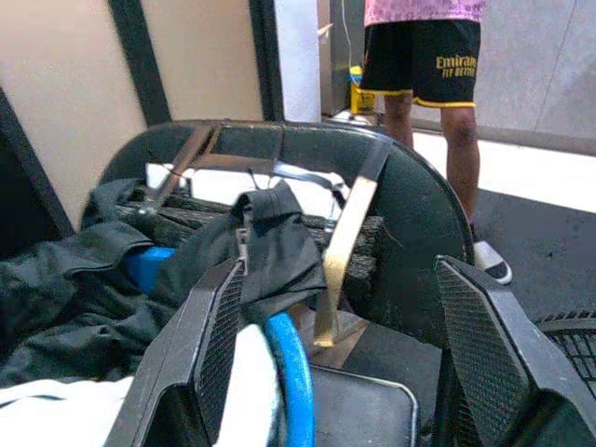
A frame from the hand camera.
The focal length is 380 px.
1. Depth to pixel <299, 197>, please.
30.5 centimetres
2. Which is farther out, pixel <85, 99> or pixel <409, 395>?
pixel <85, 99>
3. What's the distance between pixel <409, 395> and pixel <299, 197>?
35.6 centimetres
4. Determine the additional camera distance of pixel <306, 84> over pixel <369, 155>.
74.8 centimetres
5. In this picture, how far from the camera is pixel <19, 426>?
17.7 centimetres
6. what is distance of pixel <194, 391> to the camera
6.8 centimetres
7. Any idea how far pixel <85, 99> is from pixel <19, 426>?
68.4 centimetres
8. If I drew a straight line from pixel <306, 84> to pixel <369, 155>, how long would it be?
81.7 centimetres
